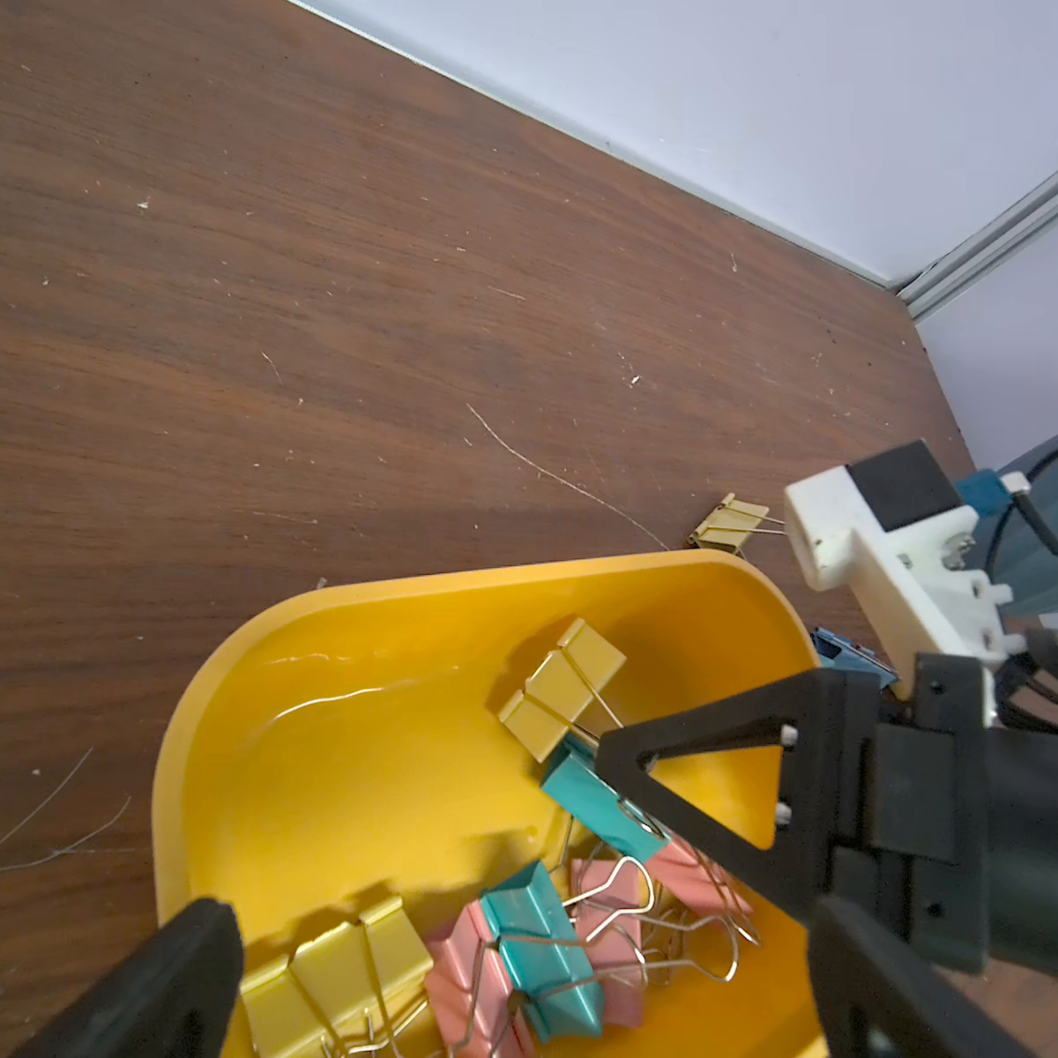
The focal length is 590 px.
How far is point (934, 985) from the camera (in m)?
0.070
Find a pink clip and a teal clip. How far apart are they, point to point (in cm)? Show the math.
Pink clip: at (458, 949), depth ≈ 19.2 cm
Teal clip: at (553, 972), depth ≈ 19.8 cm
Gap across the image ≈ 3.2 cm
Depth gap = 19.8 - 19.2 = 0.6 cm
Straight-line distance = √(gap across the image² + depth gap²) = √(3.2² + 0.6²) = 3.3 cm
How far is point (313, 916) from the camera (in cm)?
19.1
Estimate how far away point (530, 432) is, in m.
0.316
